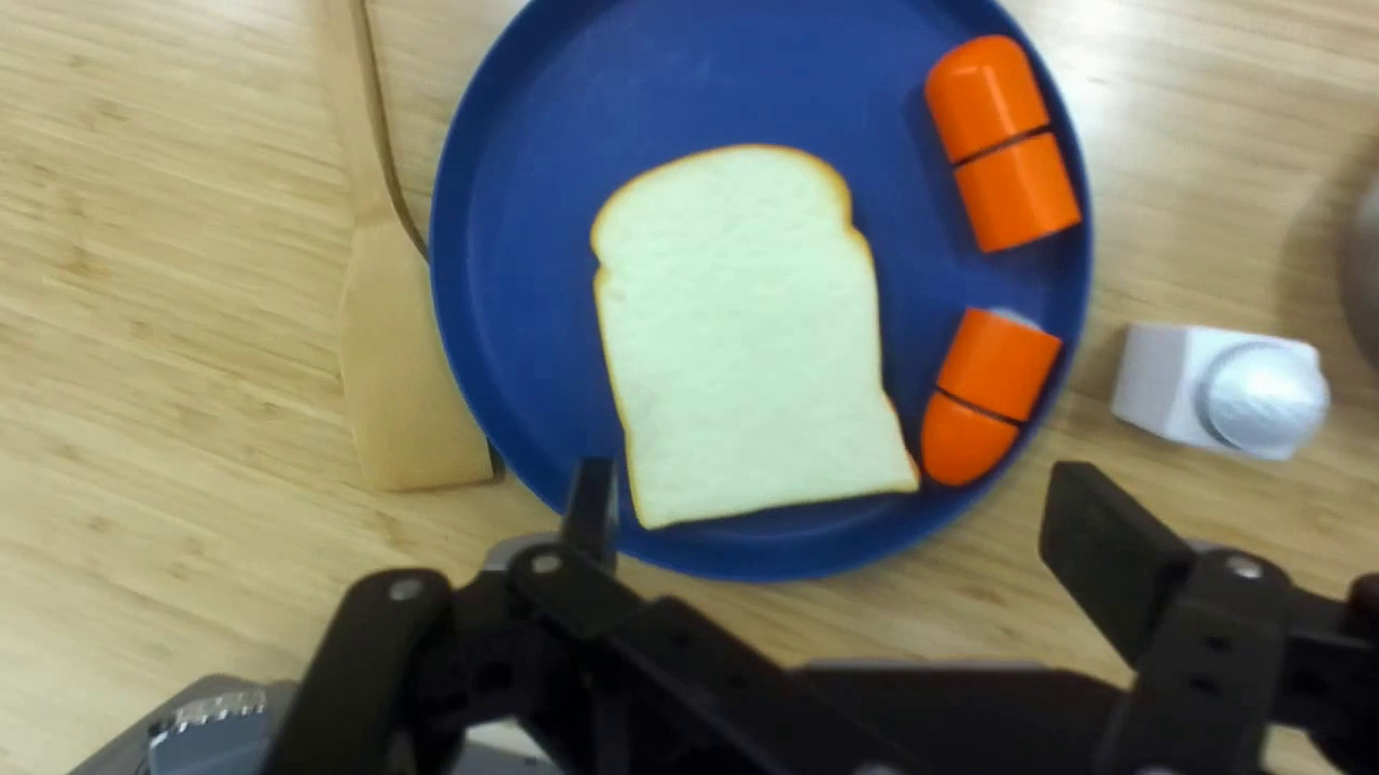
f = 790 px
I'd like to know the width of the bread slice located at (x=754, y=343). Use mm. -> 102
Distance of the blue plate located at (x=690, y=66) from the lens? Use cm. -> 29.7
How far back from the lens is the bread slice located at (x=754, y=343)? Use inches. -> 11.3
